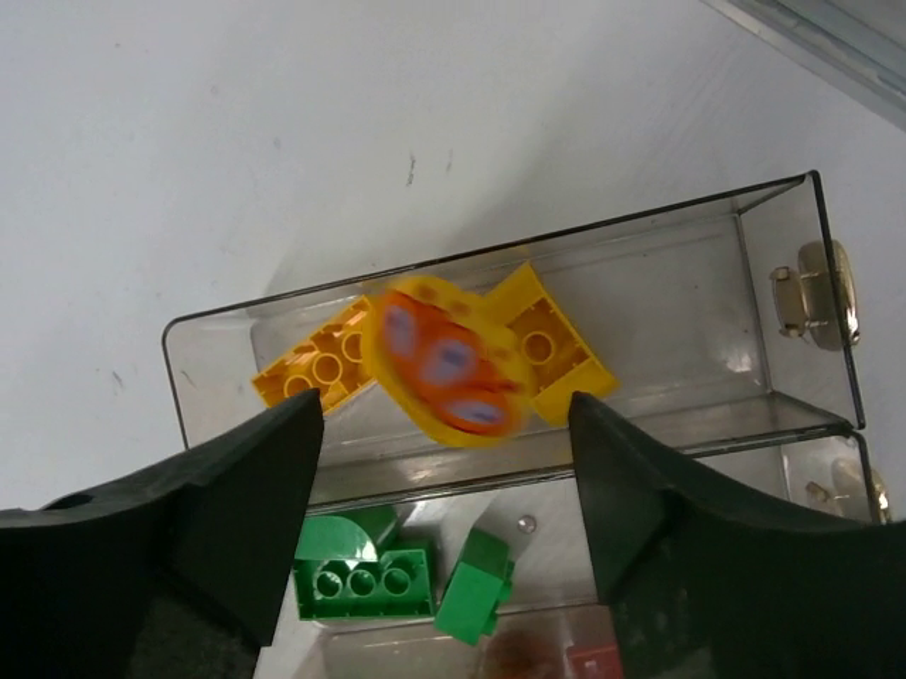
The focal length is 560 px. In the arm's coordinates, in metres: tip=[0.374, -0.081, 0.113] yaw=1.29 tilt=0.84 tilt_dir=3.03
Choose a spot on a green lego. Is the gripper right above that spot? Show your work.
Green lego: pixel (479, 586)
Where the gripper would land: (471, 386)
Gap right in the picture ≈ -0.003 m
Gap up in the picture ≈ -0.084 m
Picture right, in the arm's axes = (cos(yaw), sin(yaw)) = (cos(1.29), sin(1.29)) = (0.277, 0.961)
Picture up, in the arm's axes = (-sin(yaw), cos(yaw)) = (-0.961, 0.277)
Move = gap right × picture right + gap up × picture up = -0.003 × (0.277, 0.961) + (-0.084) × (-0.961, 0.277) = (0.080, -0.026) m
Goal = tip + move = (0.374, -0.081) + (0.080, -0.026) = (0.454, -0.107) m
Distance to move = √(0.080² + (-0.026)²) = 0.084 m
Lined up (within 0.02 m)? 0.084 ≥ 0.02, so no
